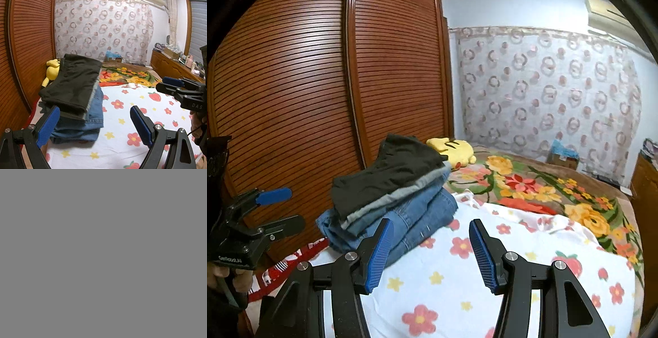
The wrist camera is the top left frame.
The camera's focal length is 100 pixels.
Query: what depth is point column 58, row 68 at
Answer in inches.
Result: Somewhere near 33.4in.
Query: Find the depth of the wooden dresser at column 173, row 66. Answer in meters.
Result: Somewhere near 1.396m.
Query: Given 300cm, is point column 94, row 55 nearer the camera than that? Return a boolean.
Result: true
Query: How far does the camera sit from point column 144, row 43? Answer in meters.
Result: It's 1.918m away.
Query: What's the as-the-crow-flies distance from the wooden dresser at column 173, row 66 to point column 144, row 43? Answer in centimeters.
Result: approx 86.7cm
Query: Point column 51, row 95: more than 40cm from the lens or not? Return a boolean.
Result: false
